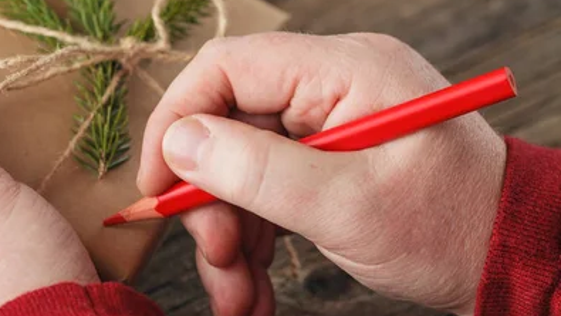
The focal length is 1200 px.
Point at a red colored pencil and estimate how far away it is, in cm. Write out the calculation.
Position in the image: (352, 137)
Edges: (102, 222), (512, 80)
Size in pixels = √((512 - 102)² + (222 - 80)²) = 434 px
Real size ≈ 15.4 cm
Depth = focal length × real size / size in pixels = 1200 × 15.4 / 434 = 42.6 cm
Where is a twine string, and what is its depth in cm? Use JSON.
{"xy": [56, 69], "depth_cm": 49.2}
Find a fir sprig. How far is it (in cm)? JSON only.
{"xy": [81, 20], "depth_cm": 51.1}
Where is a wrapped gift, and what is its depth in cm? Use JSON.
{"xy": [51, 101], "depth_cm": 50.4}
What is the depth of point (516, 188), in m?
0.459
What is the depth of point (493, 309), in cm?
47.2
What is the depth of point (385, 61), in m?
0.451
